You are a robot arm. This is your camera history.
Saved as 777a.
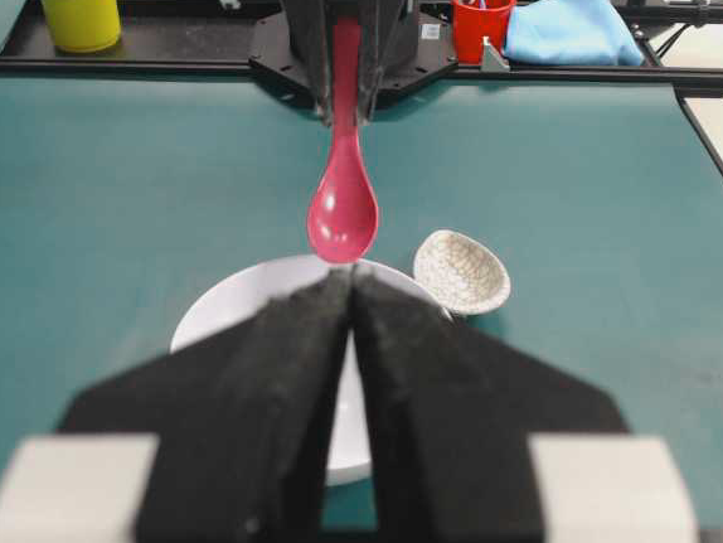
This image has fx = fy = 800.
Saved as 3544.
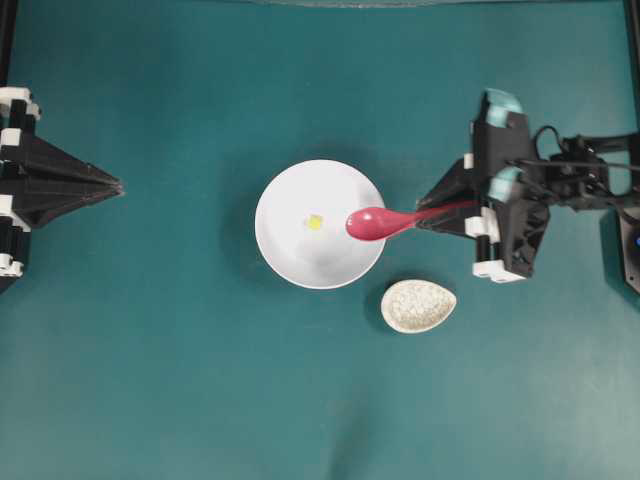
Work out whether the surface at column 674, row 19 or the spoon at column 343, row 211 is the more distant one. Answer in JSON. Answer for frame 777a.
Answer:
{"answer": "surface at column 674, row 19"}
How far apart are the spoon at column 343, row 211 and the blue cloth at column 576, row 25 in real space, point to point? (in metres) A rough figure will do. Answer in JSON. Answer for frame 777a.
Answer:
{"answer_m": 0.55}
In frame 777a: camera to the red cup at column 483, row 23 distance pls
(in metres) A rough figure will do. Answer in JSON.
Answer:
{"answer_m": 0.75}
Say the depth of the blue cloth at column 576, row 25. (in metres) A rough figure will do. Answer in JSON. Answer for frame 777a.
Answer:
{"answer_m": 0.79}
